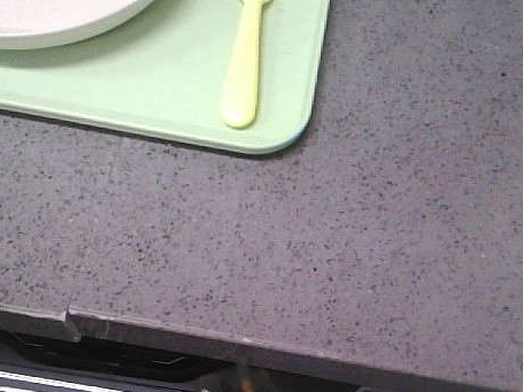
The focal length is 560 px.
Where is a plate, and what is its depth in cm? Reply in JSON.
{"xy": [8, 23], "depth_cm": 38.3}
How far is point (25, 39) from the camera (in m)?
0.34
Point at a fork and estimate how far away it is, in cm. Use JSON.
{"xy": [245, 69], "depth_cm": 37.0}
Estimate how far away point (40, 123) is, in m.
0.35
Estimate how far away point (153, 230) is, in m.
0.32
